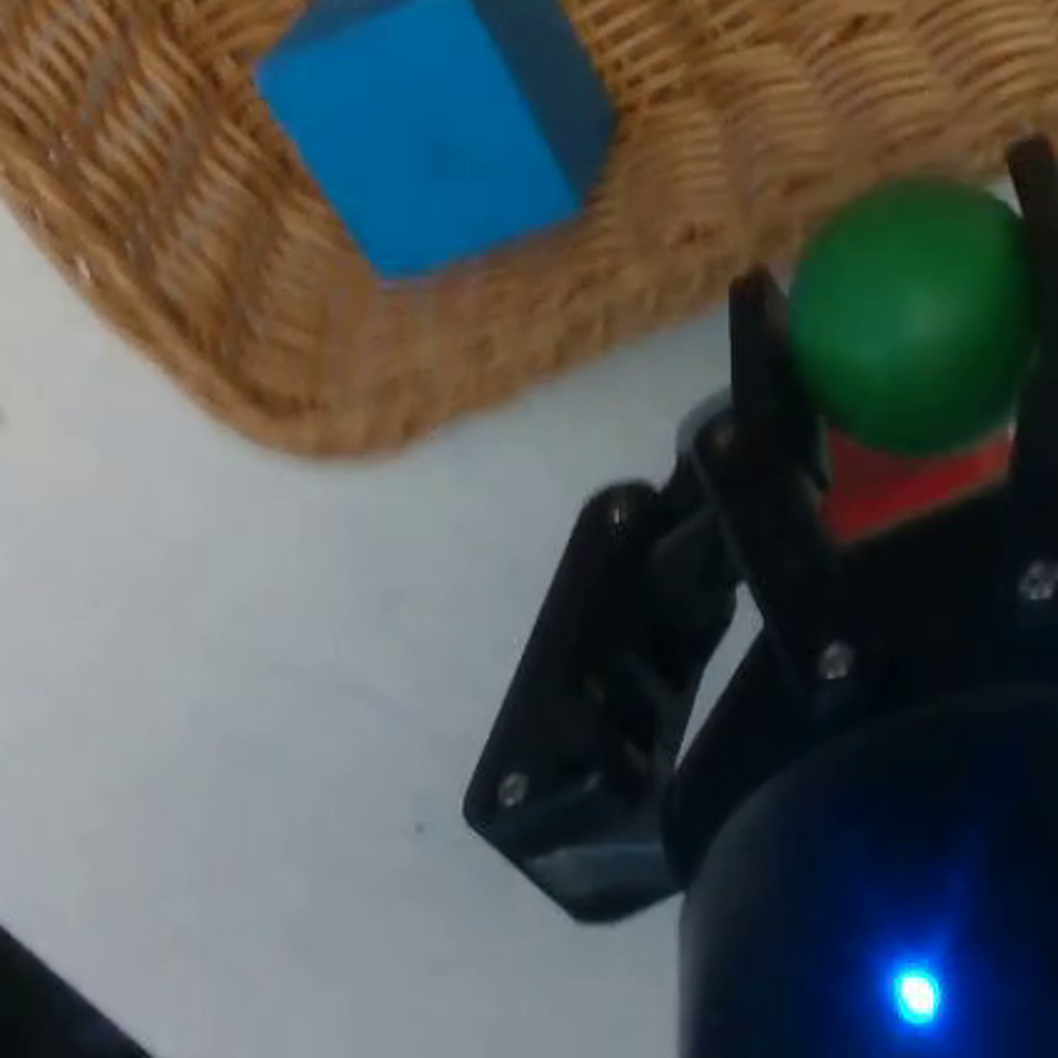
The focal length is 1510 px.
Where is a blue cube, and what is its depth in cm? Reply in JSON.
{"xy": [437, 96], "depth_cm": 30.1}
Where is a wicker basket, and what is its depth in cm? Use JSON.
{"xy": [809, 28], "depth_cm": 33.9}
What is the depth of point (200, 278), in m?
0.353
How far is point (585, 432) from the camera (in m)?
0.420
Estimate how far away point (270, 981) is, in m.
0.567
